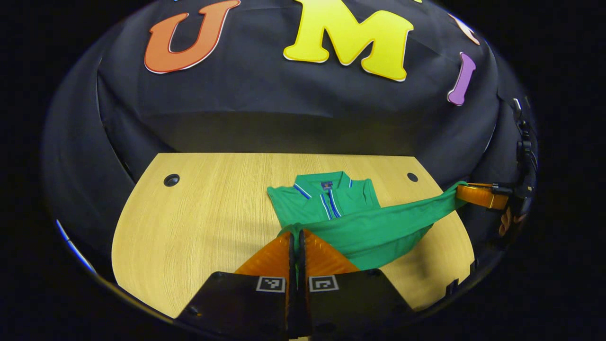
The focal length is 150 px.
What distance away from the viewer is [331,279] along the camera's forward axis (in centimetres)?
6.3

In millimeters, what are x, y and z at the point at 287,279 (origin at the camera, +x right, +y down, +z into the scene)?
(-9, 74, 70)

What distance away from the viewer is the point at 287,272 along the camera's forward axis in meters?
0.08

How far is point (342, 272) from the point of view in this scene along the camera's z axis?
75 mm

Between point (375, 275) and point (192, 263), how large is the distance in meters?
0.34

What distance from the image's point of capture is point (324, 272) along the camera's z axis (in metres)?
0.08

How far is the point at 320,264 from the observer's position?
88 mm

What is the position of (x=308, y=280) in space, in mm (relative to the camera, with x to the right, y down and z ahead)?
(3, 68, 64)

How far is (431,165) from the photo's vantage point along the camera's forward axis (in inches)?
19.45

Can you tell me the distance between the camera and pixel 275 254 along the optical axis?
101mm

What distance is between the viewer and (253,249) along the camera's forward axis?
255 millimetres

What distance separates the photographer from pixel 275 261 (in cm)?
9.0

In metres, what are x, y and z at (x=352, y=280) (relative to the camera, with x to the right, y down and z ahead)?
(0.027, 0.067, 0.059)
